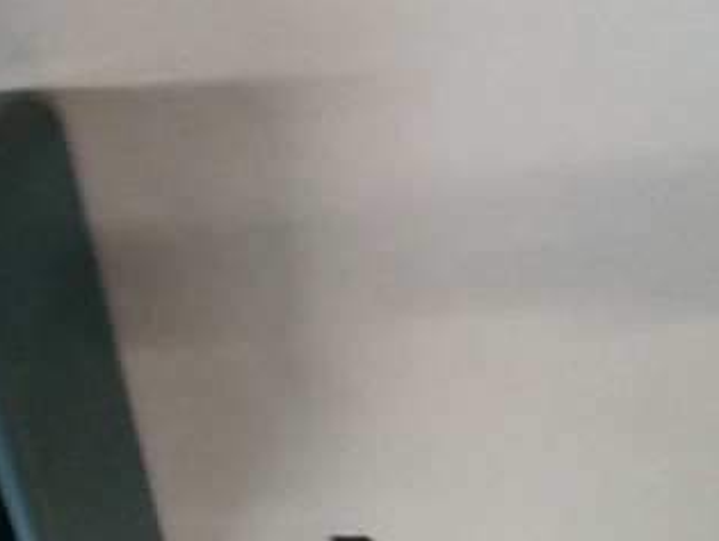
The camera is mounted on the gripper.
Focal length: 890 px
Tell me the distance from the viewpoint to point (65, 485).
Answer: 18.6 cm
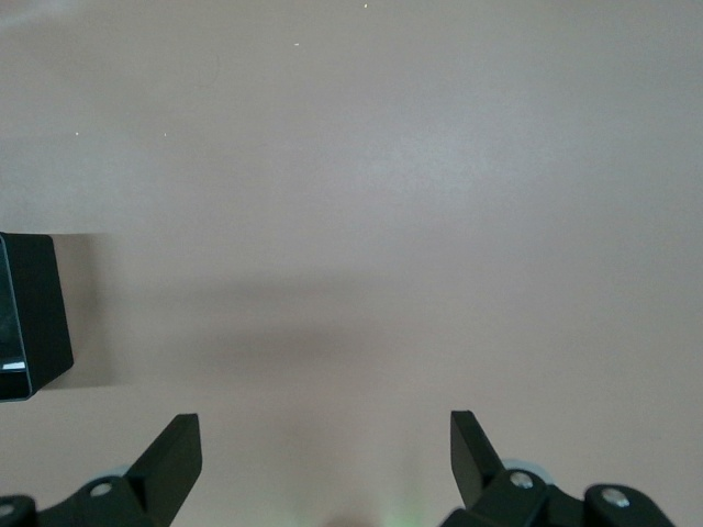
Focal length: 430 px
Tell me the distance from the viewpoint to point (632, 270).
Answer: 64.7 cm
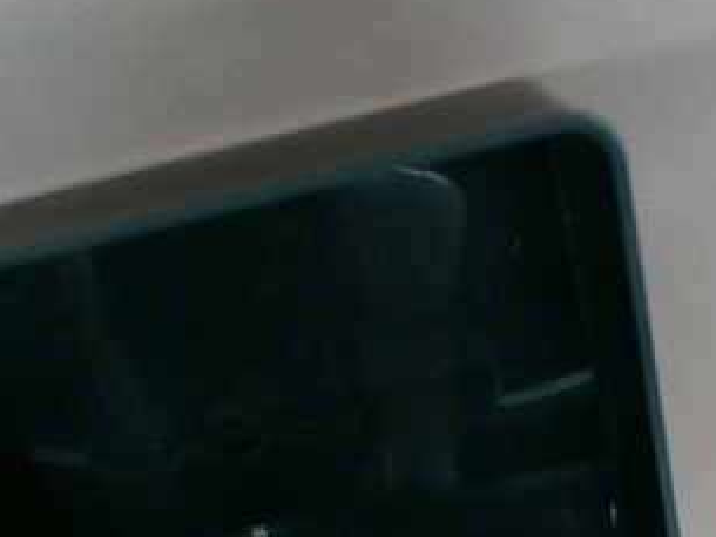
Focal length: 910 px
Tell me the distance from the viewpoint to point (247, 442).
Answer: 35.9 cm
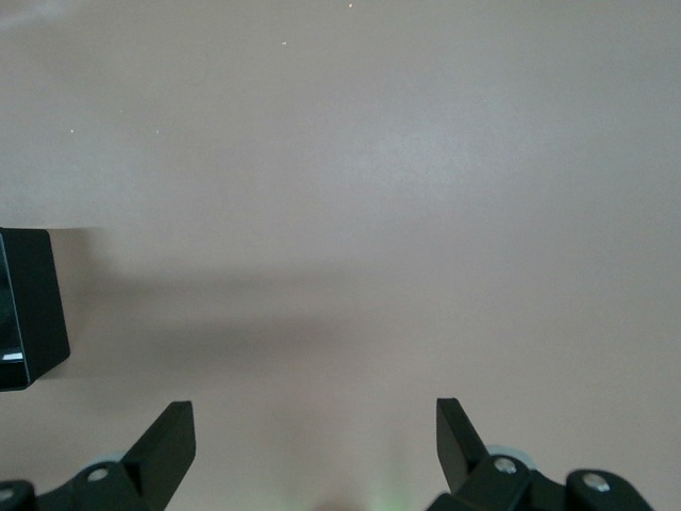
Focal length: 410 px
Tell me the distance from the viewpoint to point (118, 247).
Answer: 67.5 cm
